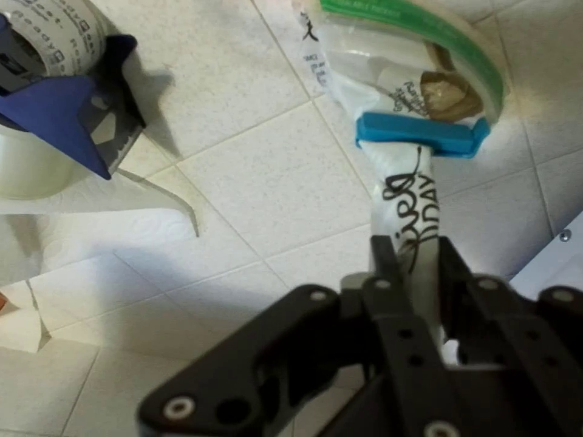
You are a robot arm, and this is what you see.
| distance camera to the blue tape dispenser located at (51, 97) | 22.1 cm. |
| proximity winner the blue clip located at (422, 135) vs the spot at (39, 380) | The blue clip located at (422, 135). |
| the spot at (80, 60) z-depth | 23.2 cm. |
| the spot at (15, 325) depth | 46.5 cm. |
